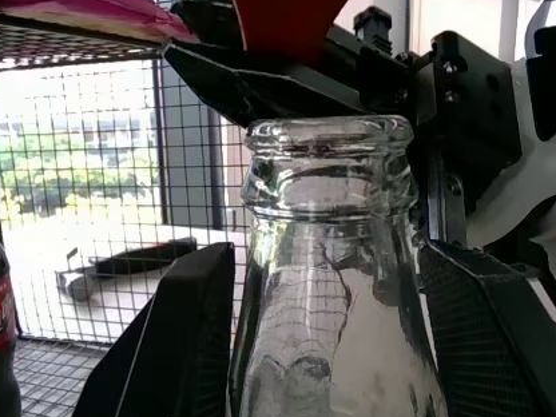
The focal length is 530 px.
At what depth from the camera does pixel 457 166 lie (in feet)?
0.459

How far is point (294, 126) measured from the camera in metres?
0.092

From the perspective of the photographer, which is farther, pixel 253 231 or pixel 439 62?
pixel 439 62

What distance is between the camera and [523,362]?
6.3 centimetres

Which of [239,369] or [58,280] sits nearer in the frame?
[239,369]

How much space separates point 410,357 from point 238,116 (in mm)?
69

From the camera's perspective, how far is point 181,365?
67mm

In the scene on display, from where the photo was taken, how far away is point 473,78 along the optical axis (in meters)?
0.142

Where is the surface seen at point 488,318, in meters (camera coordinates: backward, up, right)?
(-0.074, -0.016, 0.030)

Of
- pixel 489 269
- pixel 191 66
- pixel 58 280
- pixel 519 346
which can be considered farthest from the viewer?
pixel 58 280

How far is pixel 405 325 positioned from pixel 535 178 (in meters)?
0.080

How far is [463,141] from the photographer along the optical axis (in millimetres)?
136

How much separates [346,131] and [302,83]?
0.033 metres

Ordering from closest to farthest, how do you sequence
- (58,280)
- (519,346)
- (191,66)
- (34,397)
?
(519,346) → (191,66) → (34,397) → (58,280)

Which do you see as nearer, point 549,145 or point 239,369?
point 239,369

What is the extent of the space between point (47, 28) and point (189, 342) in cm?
18.9

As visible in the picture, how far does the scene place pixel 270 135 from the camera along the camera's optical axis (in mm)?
93

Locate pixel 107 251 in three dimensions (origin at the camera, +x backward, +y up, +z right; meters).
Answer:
(-0.567, -0.046, -0.181)

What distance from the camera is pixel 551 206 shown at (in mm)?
168

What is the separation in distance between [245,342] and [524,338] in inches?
1.75

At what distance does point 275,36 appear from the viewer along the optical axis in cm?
10.6

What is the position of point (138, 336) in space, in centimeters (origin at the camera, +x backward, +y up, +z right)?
(-7.5, -1.8, -2.0)
